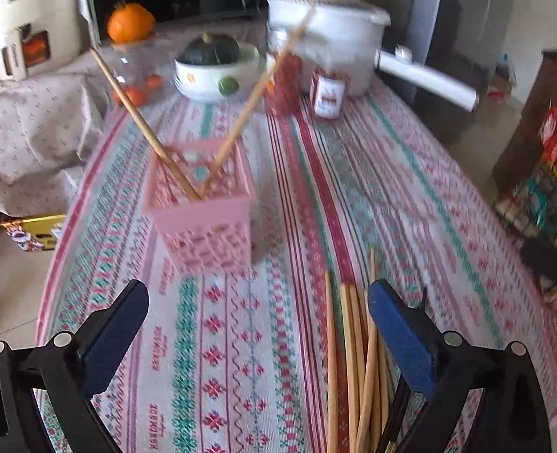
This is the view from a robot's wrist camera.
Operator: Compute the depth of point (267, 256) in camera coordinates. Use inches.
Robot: 10.5
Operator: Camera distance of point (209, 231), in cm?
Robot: 19.7
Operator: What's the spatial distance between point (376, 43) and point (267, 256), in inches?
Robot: 16.6
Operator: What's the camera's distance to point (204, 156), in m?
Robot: 0.223
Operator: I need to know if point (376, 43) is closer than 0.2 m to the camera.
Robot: No
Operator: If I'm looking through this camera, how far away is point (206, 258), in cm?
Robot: 22.6
